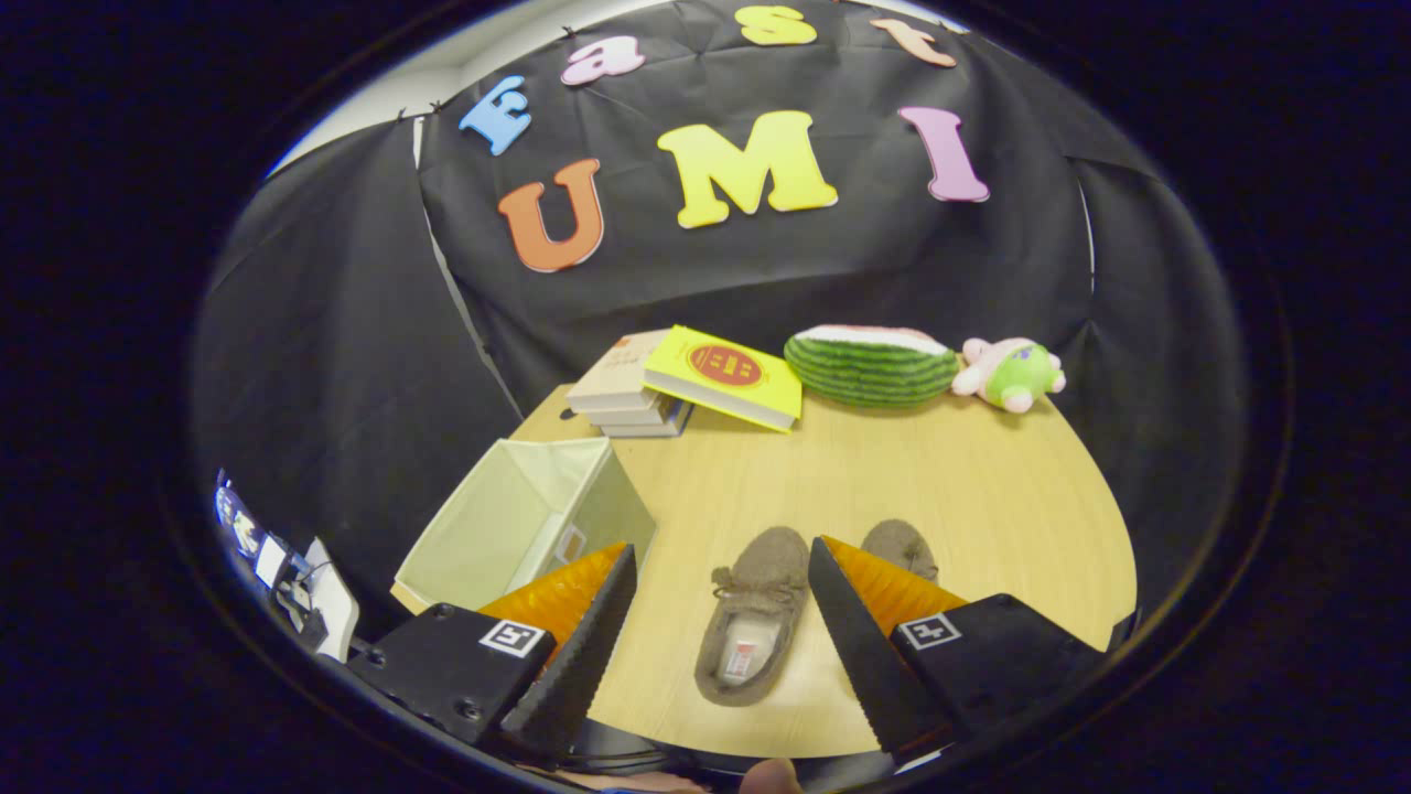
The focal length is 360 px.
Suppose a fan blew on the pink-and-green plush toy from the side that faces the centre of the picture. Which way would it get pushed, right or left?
right
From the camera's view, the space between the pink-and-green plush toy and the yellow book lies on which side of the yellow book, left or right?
right
